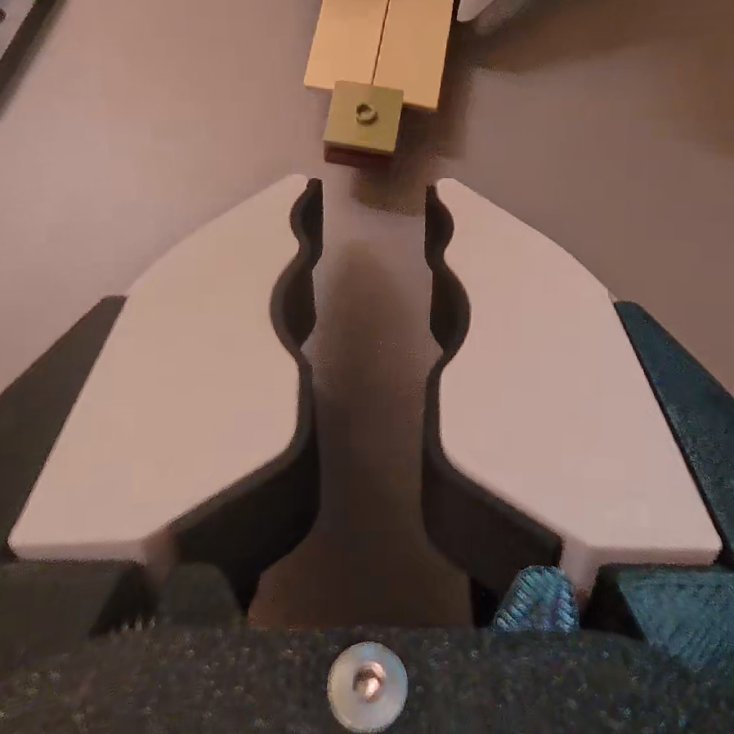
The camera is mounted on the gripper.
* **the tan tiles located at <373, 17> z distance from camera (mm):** 148
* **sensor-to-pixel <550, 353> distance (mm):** 86
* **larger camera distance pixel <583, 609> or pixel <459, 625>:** pixel <459, 625>
